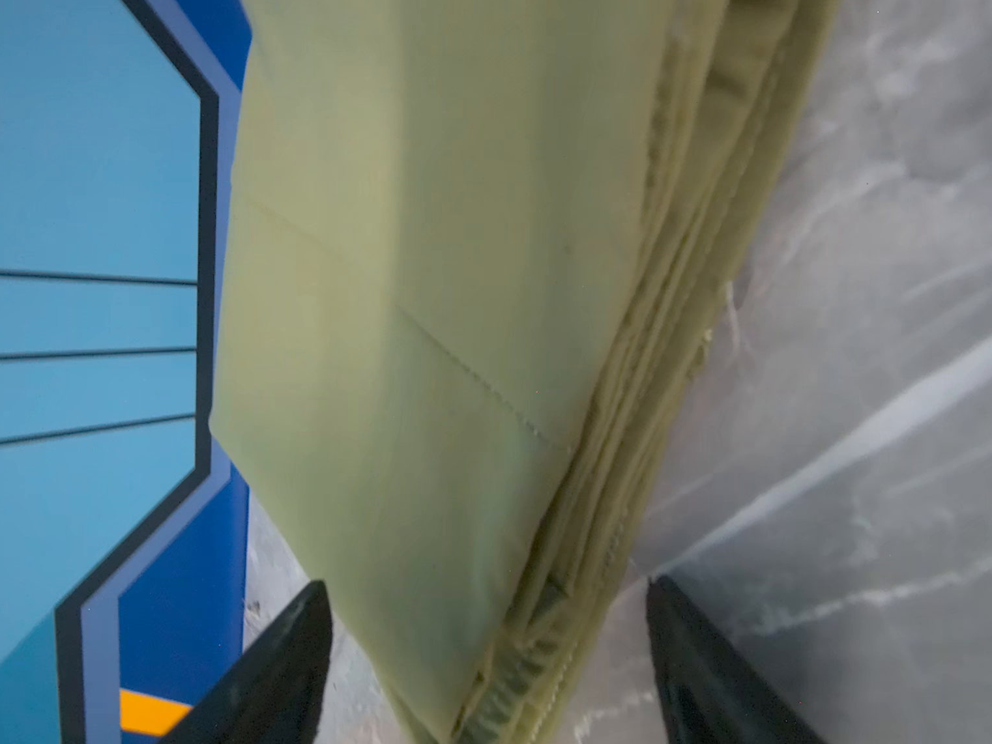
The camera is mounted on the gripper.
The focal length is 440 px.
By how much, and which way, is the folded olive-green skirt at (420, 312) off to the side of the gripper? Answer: left by 16 mm
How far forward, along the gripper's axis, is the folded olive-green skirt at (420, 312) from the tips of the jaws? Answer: ~43 mm
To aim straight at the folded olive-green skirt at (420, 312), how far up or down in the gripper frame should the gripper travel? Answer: up by 45 mm
